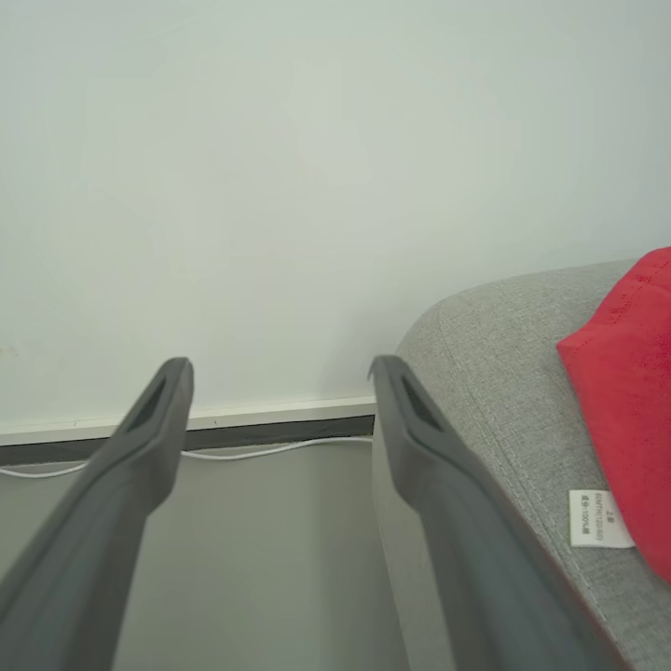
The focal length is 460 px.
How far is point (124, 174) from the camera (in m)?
0.44
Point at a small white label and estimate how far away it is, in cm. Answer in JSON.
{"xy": [599, 517], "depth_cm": 17.7}
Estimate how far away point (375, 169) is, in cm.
43.4
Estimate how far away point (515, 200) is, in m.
0.45
